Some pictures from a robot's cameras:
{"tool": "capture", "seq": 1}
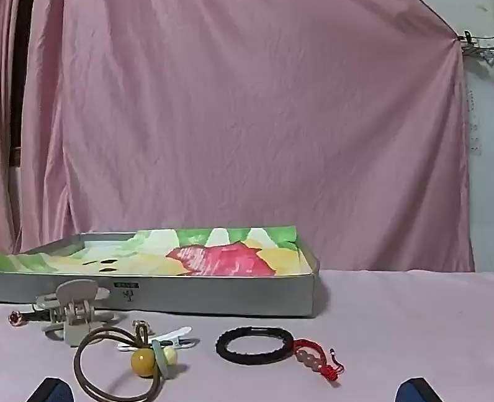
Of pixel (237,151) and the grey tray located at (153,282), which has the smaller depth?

the grey tray located at (153,282)

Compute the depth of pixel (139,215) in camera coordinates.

46.6 in

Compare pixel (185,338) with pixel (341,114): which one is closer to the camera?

pixel (185,338)

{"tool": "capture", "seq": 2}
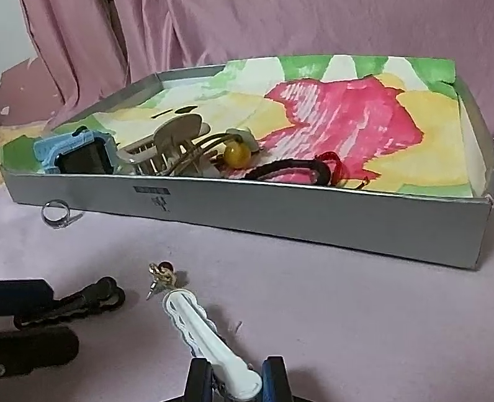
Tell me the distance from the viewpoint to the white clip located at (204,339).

5.0 in

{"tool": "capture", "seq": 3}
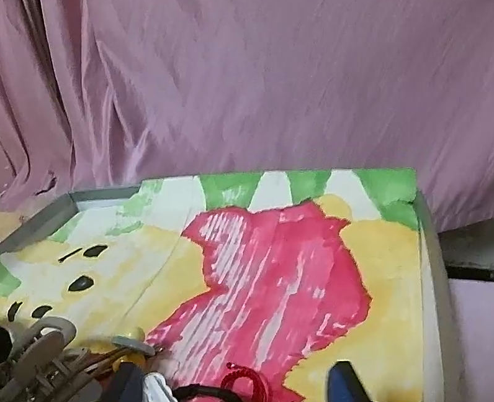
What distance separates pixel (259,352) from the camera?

7.5 in

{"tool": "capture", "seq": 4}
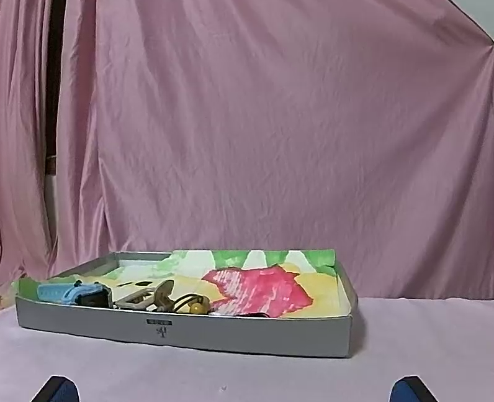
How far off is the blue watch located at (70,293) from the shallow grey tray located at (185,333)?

5.0 in

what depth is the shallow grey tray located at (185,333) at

12.1 in

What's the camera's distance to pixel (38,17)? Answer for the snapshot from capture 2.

57.3 in

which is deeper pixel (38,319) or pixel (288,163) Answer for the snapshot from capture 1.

pixel (288,163)

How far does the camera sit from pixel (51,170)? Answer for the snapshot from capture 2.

9.5 in

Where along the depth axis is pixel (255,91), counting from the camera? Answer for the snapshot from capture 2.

15.2 in

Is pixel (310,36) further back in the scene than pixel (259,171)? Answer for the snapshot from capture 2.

yes

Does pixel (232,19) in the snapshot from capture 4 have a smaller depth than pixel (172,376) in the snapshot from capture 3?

no

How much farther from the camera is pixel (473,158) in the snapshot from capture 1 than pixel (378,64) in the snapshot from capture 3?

16.9 in

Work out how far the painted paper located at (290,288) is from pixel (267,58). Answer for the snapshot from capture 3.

30.2 in

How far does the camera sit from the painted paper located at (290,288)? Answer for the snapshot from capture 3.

9.2 in

